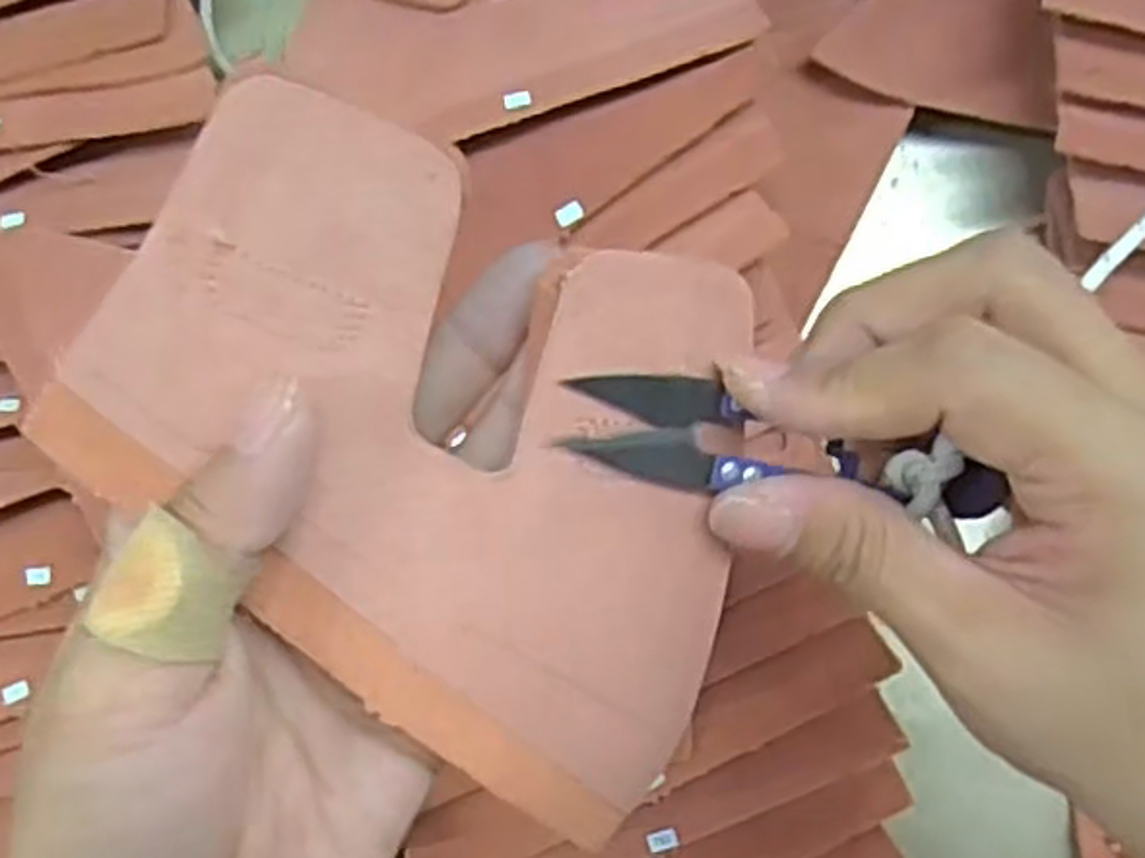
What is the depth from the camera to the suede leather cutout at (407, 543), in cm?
21.7
